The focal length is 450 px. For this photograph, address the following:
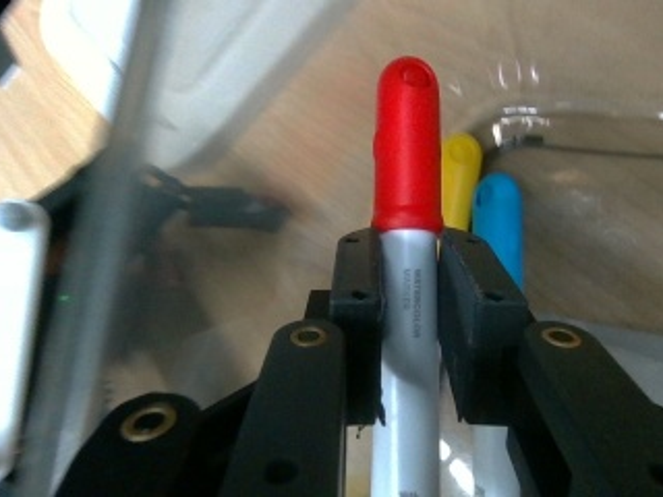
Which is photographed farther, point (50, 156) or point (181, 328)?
point (50, 156)

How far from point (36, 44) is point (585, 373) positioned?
0.359 metres

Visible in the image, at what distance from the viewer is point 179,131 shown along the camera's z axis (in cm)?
23.7

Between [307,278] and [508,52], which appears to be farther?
[307,278]

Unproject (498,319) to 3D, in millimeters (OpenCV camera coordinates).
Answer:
(29, 12, 75)

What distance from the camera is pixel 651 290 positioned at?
0.142 meters

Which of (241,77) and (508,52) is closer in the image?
(508,52)

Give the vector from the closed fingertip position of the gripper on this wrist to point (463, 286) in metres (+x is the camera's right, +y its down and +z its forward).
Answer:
(0.008, 0.001, -0.026)

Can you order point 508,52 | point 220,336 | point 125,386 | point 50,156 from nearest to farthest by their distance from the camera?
point 508,52, point 220,336, point 125,386, point 50,156

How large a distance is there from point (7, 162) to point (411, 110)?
11.50 inches

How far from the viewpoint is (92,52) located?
0.269 m

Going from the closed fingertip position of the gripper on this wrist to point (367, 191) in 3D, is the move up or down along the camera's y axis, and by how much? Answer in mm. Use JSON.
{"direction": "up", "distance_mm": 31}

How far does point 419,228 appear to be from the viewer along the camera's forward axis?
0.112 metres

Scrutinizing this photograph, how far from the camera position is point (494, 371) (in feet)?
0.252

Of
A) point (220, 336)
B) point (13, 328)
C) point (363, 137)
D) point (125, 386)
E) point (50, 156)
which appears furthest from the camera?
point (50, 156)

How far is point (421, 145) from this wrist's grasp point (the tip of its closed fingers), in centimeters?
3.4

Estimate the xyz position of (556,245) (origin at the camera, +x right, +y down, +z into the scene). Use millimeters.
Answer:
(81, -1, 156)

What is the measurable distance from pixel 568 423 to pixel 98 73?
0.293m

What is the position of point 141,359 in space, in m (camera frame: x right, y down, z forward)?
(-0.096, 0.056, 0.236)

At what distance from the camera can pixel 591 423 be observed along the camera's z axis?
52mm

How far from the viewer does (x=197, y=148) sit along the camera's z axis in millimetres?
231

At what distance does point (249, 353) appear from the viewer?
20.9 centimetres

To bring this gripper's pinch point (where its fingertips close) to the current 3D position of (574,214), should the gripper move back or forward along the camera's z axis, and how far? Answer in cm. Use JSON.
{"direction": "forward", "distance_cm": 4.3}

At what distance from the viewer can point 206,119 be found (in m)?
0.230

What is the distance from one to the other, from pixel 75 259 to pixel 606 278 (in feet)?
0.592

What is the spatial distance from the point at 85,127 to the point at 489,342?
0.892 ft
